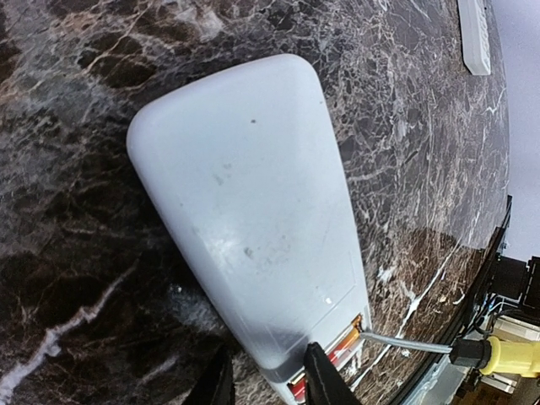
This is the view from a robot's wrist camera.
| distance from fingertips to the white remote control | 28.1 cm. |
